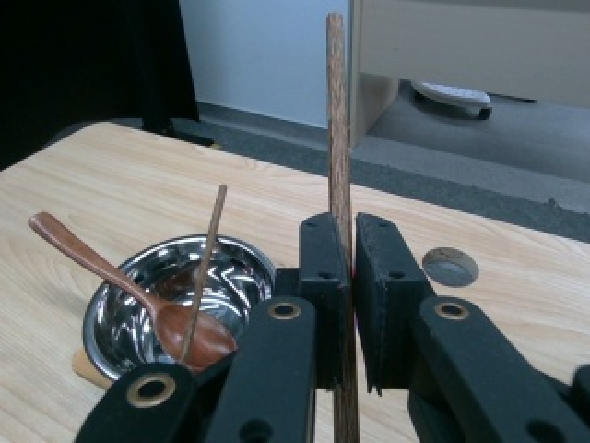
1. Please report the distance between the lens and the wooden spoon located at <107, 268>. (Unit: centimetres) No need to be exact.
30 cm.
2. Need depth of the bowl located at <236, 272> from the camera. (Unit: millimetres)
Close to 324 mm.
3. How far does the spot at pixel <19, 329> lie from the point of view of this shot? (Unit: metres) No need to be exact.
I'd say 0.34 m.
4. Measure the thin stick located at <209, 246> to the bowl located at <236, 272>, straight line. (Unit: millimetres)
Roughly 31 mm.
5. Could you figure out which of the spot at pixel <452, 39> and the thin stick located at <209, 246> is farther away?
The farther one is the spot at pixel <452, 39>.
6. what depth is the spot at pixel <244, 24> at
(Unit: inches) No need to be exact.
Maybe 62 in.
